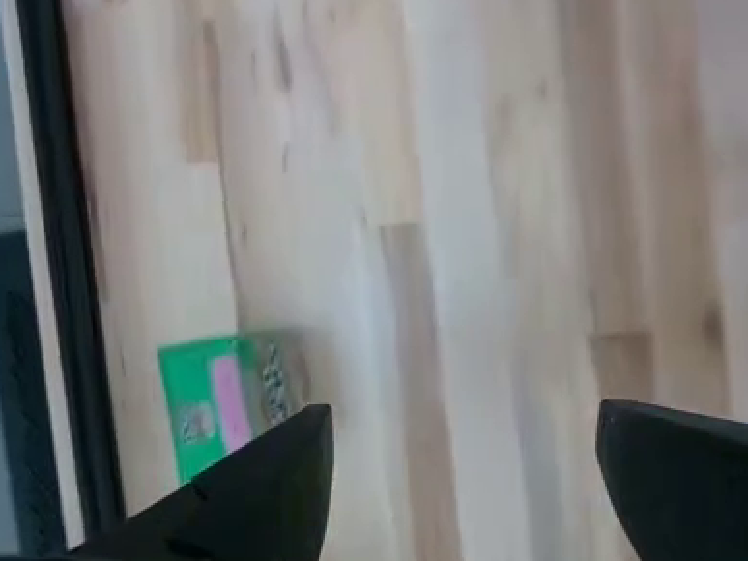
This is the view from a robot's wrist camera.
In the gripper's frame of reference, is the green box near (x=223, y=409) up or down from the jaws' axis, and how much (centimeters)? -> 8.3 down
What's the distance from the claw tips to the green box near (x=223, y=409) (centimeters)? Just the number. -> 20.9
